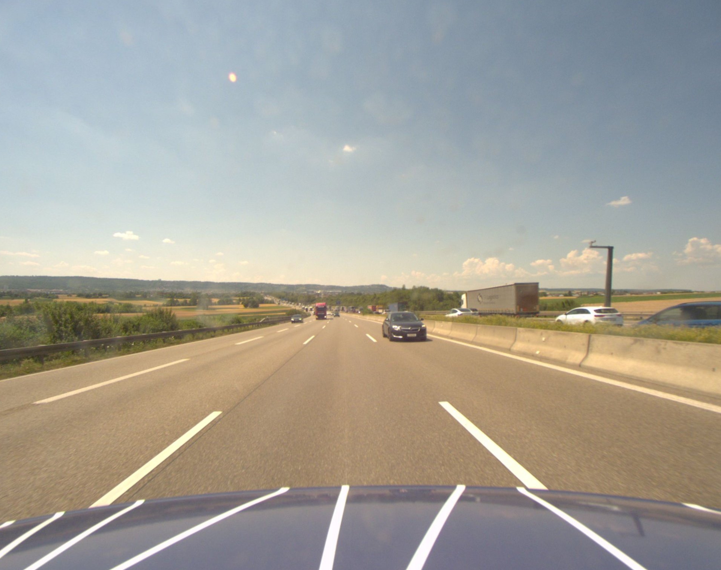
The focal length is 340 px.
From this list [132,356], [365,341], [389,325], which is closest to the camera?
[132,356]

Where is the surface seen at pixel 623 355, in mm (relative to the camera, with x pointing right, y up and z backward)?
(5566, -1528, -7396)

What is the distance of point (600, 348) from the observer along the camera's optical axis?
8.00 meters

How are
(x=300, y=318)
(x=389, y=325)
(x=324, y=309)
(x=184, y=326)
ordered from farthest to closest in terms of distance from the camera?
1. (x=324, y=309)
2. (x=300, y=318)
3. (x=184, y=326)
4. (x=389, y=325)

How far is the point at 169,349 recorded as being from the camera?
56.2 ft

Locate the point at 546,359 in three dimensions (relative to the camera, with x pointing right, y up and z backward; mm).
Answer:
(5288, -2162, -9855)

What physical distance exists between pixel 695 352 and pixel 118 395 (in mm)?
11091

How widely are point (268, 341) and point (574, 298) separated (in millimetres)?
41093

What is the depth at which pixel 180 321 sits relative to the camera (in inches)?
1098

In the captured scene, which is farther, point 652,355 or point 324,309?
point 324,309

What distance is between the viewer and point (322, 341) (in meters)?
18.9

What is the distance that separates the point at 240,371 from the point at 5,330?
11.2 meters

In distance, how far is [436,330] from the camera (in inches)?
851

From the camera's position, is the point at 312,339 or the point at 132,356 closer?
the point at 132,356

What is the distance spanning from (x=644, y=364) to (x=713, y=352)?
3.36 feet

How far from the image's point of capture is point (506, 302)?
3844cm

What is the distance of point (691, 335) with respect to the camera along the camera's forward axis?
8287mm

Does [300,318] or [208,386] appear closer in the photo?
[208,386]

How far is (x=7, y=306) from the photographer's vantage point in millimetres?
15033

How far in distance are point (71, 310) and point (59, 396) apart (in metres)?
12.1

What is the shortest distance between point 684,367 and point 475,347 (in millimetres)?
8218

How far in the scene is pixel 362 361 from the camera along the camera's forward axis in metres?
10.9

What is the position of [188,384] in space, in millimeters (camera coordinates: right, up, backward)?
(-4281, -2466, -8087)
